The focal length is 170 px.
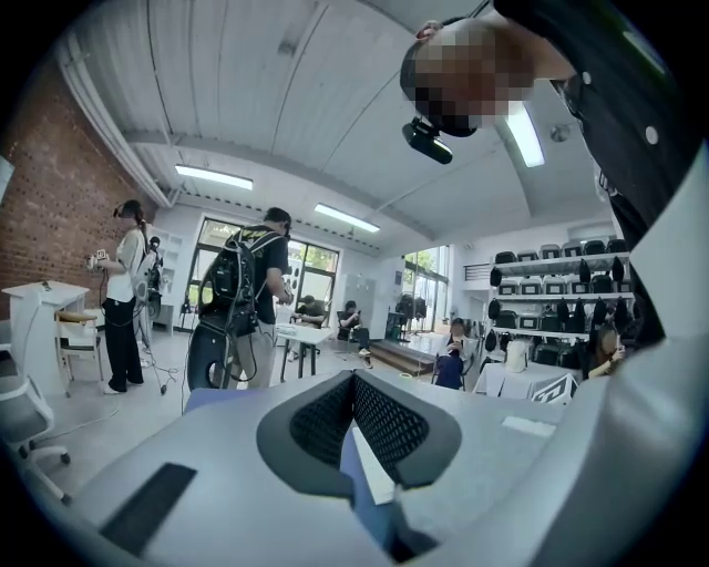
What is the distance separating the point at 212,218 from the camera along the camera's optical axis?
10.995 feet

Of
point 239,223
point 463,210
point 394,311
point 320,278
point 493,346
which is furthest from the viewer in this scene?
point 394,311

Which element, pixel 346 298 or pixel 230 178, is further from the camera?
pixel 346 298

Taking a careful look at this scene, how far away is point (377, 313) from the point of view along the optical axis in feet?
15.971

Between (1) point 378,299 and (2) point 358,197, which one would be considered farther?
(1) point 378,299

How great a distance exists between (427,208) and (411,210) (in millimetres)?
305

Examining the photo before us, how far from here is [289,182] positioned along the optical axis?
2570 millimetres

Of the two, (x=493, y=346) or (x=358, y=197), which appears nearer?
(x=493, y=346)

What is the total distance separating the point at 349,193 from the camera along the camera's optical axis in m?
2.566

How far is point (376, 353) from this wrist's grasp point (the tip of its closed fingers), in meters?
4.093

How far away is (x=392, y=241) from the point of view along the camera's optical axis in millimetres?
4713

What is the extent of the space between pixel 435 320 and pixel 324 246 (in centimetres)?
530.9

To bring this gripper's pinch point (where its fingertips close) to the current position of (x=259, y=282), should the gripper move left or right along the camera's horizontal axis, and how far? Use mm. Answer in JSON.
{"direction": "left", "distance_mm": 560}

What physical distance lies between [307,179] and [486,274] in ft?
25.217

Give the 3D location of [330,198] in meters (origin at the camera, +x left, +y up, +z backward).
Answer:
(0.439, 1.635, -2.995)

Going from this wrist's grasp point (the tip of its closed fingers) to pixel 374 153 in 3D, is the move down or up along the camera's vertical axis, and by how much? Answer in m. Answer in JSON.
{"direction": "up", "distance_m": 1.735}

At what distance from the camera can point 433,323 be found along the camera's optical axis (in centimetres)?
640.6

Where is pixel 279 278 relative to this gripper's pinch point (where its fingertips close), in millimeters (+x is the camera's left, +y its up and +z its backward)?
(437, 83, -815)

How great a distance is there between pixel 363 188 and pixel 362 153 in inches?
29.22

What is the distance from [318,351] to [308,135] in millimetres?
3909

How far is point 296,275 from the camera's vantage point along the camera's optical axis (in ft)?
14.681

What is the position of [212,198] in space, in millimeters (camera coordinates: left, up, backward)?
(3396, 2047, -3055)

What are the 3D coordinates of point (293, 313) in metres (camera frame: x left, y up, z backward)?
(1.330, -0.668, -3.526)

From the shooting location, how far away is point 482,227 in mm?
2749

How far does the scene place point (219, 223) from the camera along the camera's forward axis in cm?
350.7

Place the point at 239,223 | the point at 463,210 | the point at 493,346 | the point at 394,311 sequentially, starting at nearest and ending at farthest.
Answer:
the point at 493,346, the point at 463,210, the point at 239,223, the point at 394,311

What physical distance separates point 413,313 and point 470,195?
14.396ft
